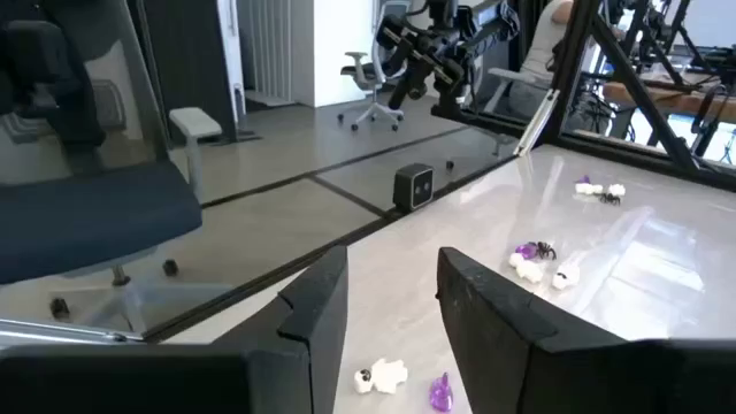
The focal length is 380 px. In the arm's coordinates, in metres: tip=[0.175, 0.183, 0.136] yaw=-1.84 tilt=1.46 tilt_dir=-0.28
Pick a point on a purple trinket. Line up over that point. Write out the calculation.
Purple trinket: at (441, 391)
Going straight down, the gripper lands: below the picture
Error right in the picture ~ 0.042 m
Error up in the picture ~ 0.067 m
Picture right, in the arm's axes = (cos(yaw), sin(yaw)) = (cos(-1.84), sin(-1.84)) = (-0.266, -0.964)
Picture up, in the arm's axes = (-sin(yaw), cos(yaw)) = (0.964, -0.266)
Move = error right * picture right + error up * picture up = 0.042 * (-0.266, -0.964) + 0.067 * (0.964, -0.266) = (0.053, -0.058) m
New position = tip + move = (0.175, 0.183) + (0.053, -0.058) = (0.228, 0.125) m
Distance to move = sqrt(0.053**2 + (-0.058)**2) = 0.079 m
Lined up before moving (within 0.02 m)? 0.079 >= 0.02, so no
